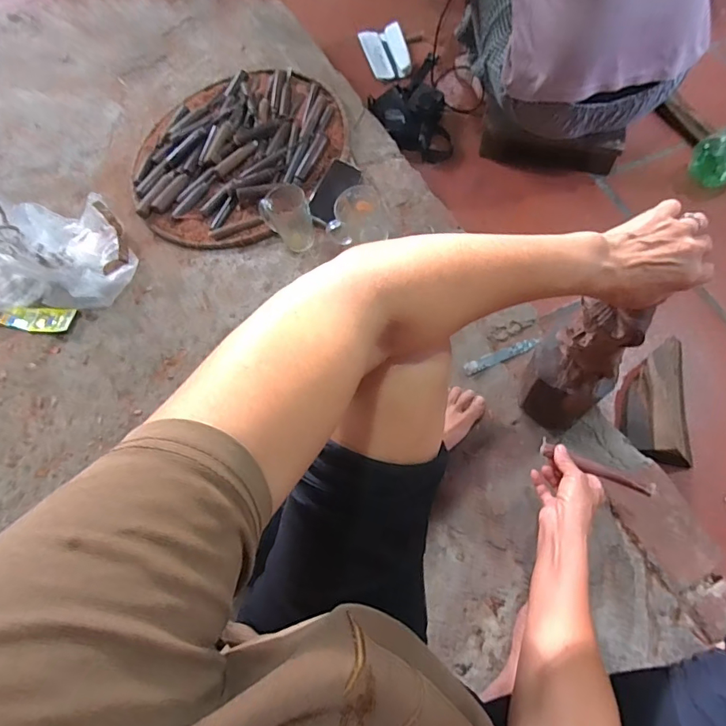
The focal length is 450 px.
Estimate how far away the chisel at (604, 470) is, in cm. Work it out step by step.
Edges: (540, 445), (653, 494)
Real span: about 15.7 cm
Apparent span = sqrt((653 - 540)^2 + (494 - 445)^2) = 123 px
Distance = focal length * real span / apparent span = 450 * 15.7 / 123 = 57.4 cm
